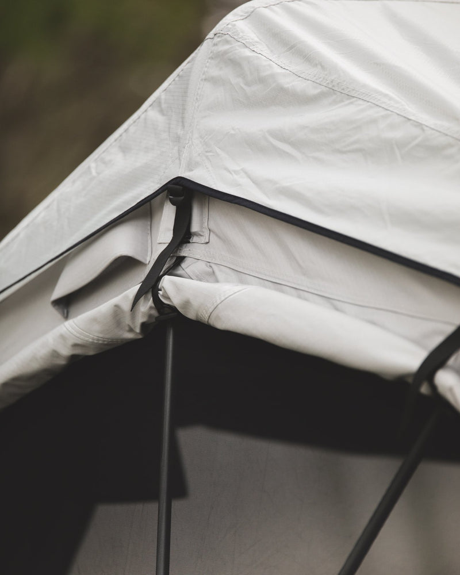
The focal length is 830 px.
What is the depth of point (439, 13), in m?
1.27
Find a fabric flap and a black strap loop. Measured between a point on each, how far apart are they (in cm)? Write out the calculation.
Fabric flap: pixel (104, 255), depth ~ 120.7 cm
Black strap loop: pixel (177, 238), depth ~ 115.0 cm
Difference across the image ~ 11.2 cm
Depth difference = 120.7 - 115.0 = 5.7 cm
Distance = sqrt(difference across the image**2 + depth difference**2) = sqrt(11.2**2 + 5.7**2) = 12.6 cm
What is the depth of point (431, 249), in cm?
94.3
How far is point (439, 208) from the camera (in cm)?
95.9
